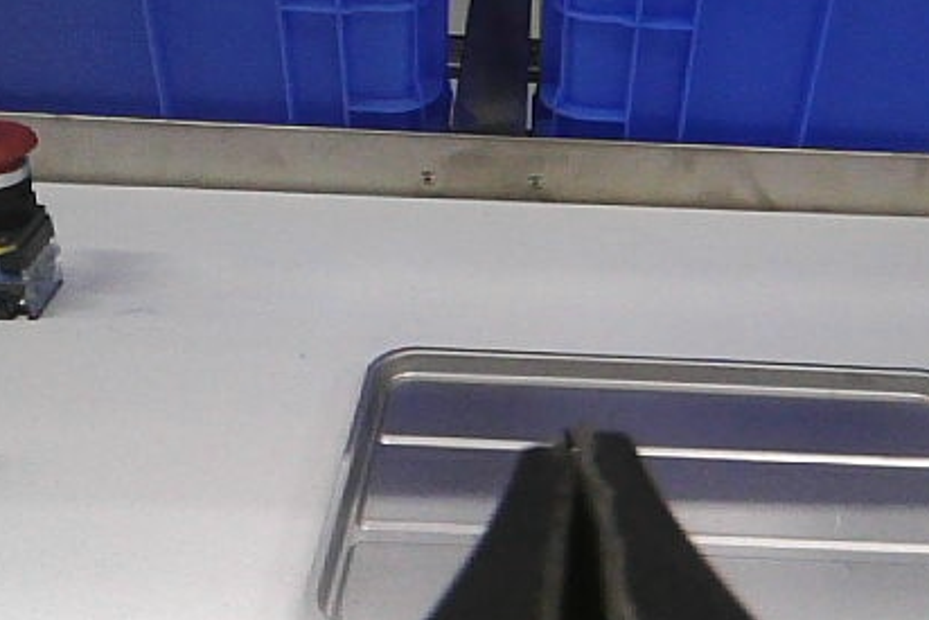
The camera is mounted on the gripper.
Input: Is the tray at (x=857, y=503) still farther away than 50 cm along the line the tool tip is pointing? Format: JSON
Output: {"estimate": false}
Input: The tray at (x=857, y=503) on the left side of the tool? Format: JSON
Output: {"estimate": false}
